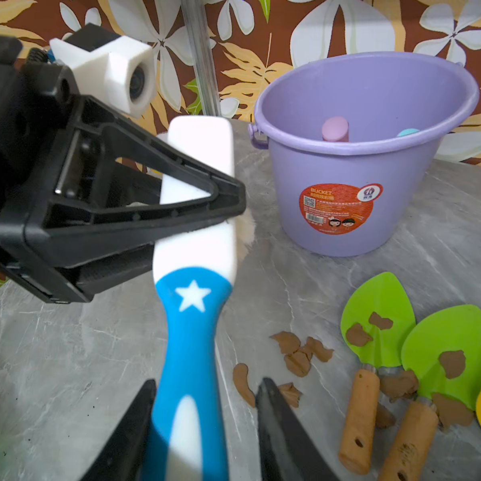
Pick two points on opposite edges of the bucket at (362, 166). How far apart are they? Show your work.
Actual size ≈ 20.2 cm
Edges: (270, 83), (420, 181)
Size in pixels = √((420 − 270)² + (181 − 83)²) = 179 px
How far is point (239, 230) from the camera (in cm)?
12.6
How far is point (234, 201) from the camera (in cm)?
12.5
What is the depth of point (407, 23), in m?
0.40
